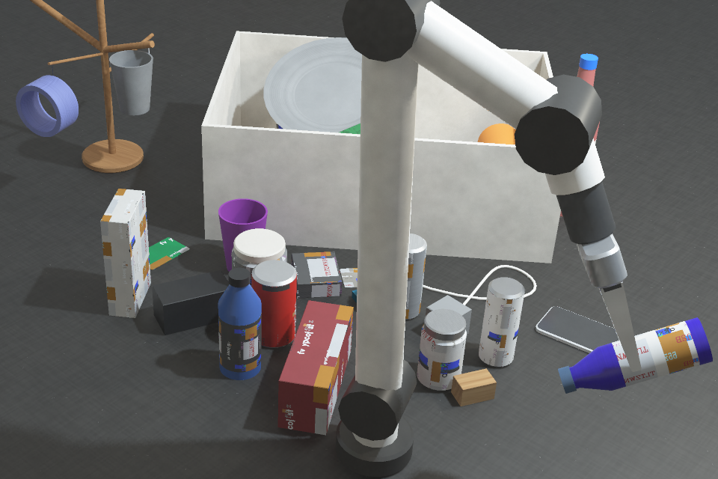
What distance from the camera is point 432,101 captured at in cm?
213.2

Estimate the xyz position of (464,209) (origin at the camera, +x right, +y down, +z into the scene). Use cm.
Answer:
(17.6, -5.1, 180.7)

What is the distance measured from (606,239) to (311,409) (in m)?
0.494

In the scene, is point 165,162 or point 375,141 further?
point 165,162

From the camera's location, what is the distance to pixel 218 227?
1.850m

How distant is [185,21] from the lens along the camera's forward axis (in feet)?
8.777

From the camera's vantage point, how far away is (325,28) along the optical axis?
268.2cm

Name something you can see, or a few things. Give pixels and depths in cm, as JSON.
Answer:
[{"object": "box", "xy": [126, 252], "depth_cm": 160.3}]

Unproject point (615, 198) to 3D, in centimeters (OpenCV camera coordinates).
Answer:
(48.9, -7.8, 205.5)

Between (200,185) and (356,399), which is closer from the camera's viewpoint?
(356,399)

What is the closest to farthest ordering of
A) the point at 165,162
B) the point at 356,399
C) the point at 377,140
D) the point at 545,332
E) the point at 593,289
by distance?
the point at 377,140, the point at 356,399, the point at 545,332, the point at 593,289, the point at 165,162

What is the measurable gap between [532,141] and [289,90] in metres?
0.906

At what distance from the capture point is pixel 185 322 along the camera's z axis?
1643 millimetres

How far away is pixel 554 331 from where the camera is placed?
168.5 centimetres

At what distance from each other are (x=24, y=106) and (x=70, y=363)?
526mm

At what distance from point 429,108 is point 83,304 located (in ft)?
2.668

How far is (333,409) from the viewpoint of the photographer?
4.964ft

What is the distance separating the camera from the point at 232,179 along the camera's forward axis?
1796mm
